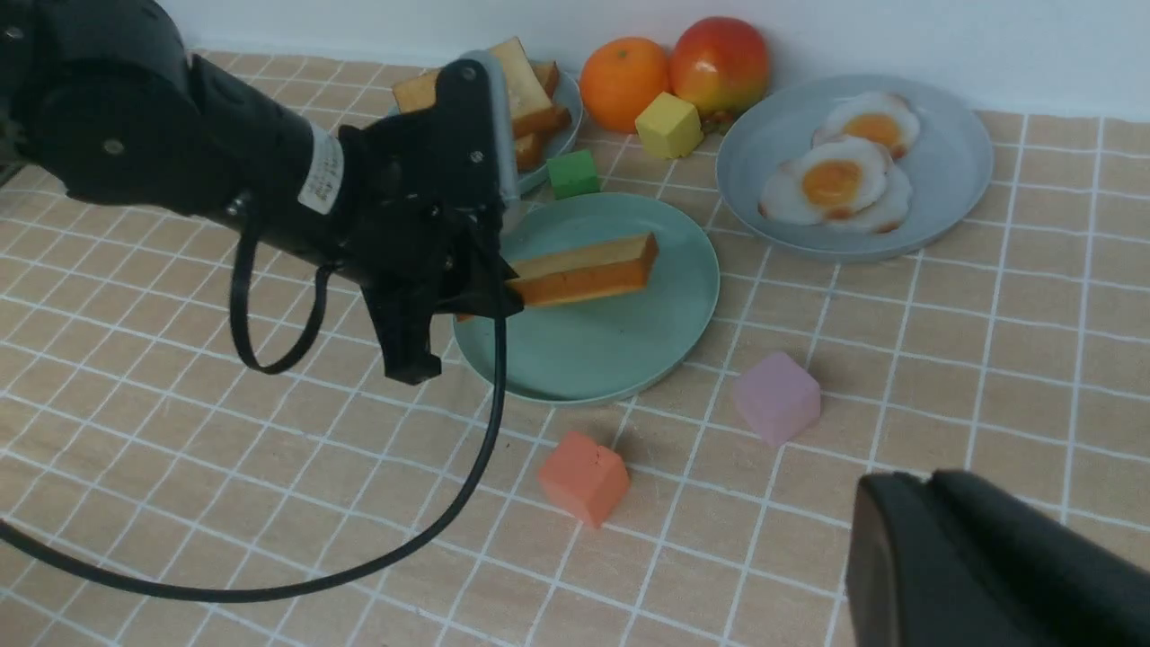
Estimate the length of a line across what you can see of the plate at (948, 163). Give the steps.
Physical size ≈ 18.6 cm
Edge pixels: (716, 168), (992, 168)
Size in pixels = 992 - 716 = 276 px
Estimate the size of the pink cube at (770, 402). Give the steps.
Physical size ≈ 4.4 cm
Edge pixels: (746, 420), (810, 375)
Size in pixels = √((810 - 746)² + (420 - 375)²) = 78 px
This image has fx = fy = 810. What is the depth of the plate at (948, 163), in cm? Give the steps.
Depth = focal length · physical size / size in pixels = 810 · 18.6 / 276 = 54.6 cm
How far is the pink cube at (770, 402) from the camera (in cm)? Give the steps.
Depth = focal length · physical size / size in pixels = 810 · 4.4 / 78 = 45.7 cm
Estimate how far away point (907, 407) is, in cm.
47.2
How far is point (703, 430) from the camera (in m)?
0.49
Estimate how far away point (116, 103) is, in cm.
27.6
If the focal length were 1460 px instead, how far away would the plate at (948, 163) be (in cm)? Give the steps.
Depth = focal length · physical size / size in pixels = 1460 · 18.6 / 276 = 98.4 cm
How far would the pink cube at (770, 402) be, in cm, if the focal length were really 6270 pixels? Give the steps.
Depth = focal length · physical size / size in pixels = 6270 · 4.4 / 78 = 353.7 cm
